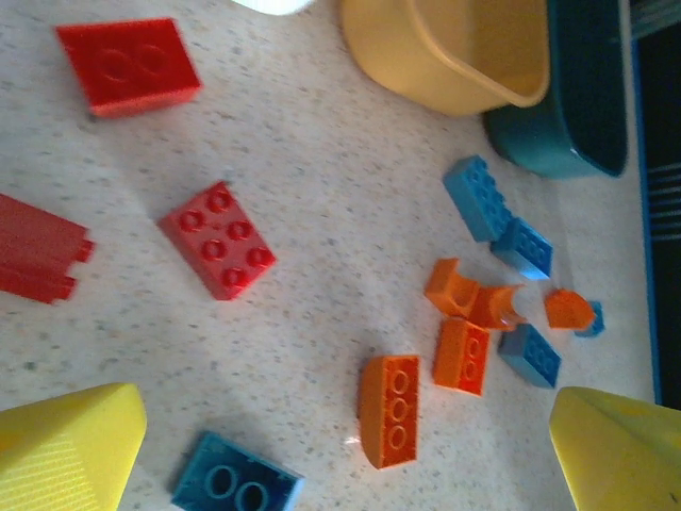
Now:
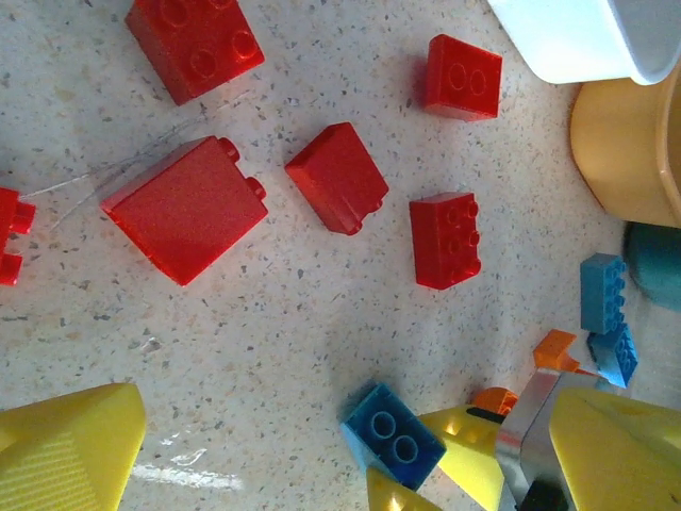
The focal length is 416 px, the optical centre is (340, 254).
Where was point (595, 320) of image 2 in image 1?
[484, 229]
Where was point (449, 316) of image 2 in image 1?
[284, 312]
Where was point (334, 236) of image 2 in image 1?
[61, 306]
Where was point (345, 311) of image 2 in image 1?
[125, 374]
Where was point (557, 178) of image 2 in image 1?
[361, 107]
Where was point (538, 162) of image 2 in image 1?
[326, 101]
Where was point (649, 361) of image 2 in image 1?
[579, 233]
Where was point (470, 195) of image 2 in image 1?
[219, 184]
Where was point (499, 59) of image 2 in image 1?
[167, 21]
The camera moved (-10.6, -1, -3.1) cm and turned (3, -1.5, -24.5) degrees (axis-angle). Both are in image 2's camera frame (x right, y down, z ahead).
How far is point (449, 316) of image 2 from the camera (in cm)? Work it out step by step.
In image 1: (284, 312)
Lens distortion: small
Corrected for the turn = (284, 312) rotated by (-3, 1.5, 24.5) degrees = (271, 307)
Shift in x = 271 - 449 = -178 px
Pixels from centre = 271 - 340 = -69 px
Depth = (focal length · move right - pixels from centre · move ahead) / shift = (416 · (-10.6) - (-69) · (-3.1)) / (-178) = (-4409.6 - 213.9) / (-178) = -4623.5 / (-178) = 26.0 cm
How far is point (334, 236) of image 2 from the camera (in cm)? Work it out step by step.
In image 1: (61, 306)
Lens distortion: small
Corrected for the turn = (61, 306) rotated by (-3, 1.5, 24.5) degrees = (75, 210)
Shift in x = 75 - 334 = -259 px
Pixels from centre = 75 - 340 = -265 px
Depth = (focal length · move right - pixels from centre · move ahead) / shift = (416 · (-10.6) - (-265) · (-3.1)) / (-259) = (-4409.6 - 821.5) / (-259) = -5231.1 / (-259) = 20.2 cm
